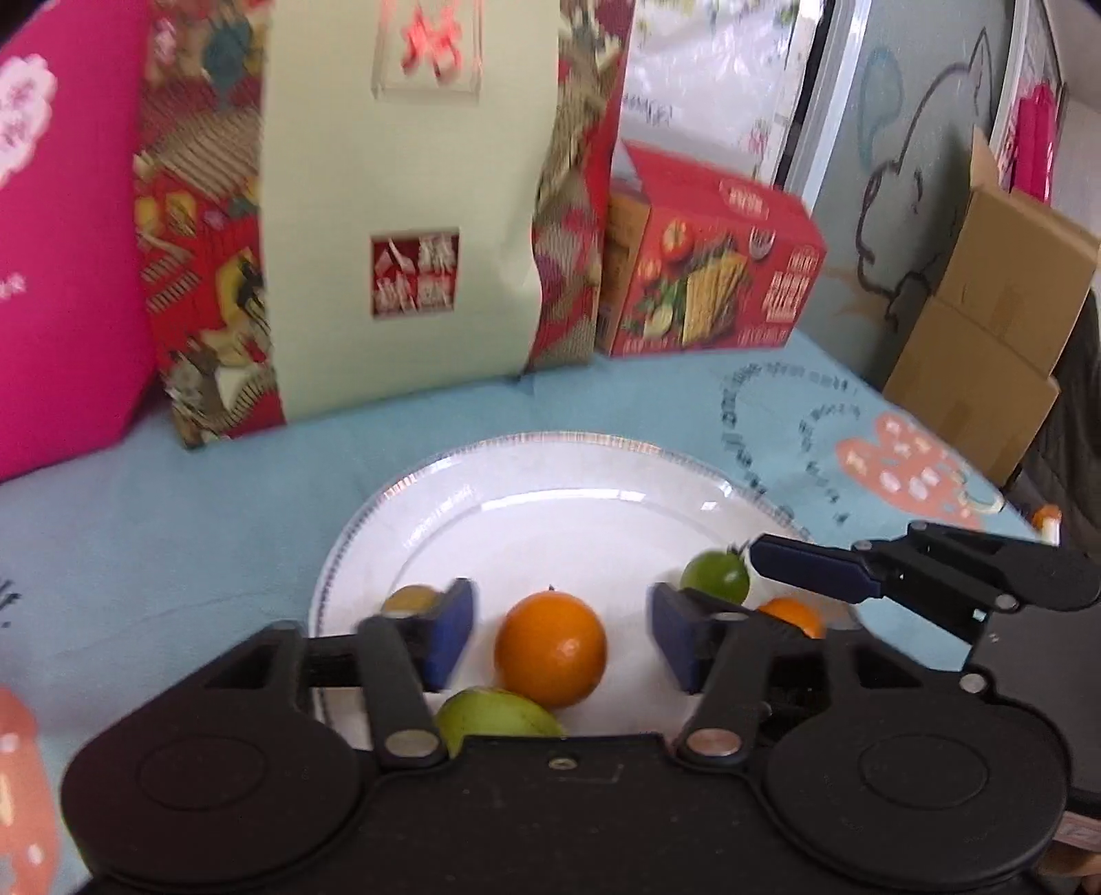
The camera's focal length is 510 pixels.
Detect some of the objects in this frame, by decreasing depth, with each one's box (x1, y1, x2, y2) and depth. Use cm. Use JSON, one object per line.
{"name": "brown cardboard box", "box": [884, 298, 1059, 485], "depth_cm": 80.0}
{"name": "red food box", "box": [597, 145, 826, 356], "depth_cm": 32.6}
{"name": "white plate", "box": [309, 433, 802, 748], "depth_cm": 22.7}
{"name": "green tomato", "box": [681, 550, 750, 605], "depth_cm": 17.9}
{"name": "red and beige gift bag", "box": [136, 0, 632, 445], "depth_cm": 17.4}
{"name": "orange fruit", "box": [759, 597, 825, 639], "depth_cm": 16.9}
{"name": "orange fruit", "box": [495, 591, 607, 710], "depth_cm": 14.3}
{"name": "green pear", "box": [436, 687, 566, 757], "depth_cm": 11.9}

